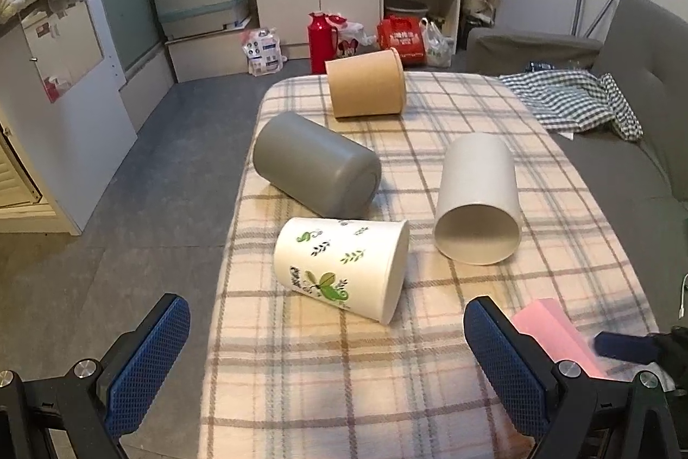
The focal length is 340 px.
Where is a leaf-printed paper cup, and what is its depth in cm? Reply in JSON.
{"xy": [352, 266], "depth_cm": 19.7}
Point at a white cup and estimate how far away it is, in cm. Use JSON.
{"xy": [478, 214], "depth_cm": 26.9}
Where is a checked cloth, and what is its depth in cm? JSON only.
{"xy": [339, 423], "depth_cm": 18.0}
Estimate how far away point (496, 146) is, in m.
0.261
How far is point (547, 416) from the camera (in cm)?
5.4
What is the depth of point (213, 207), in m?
1.060
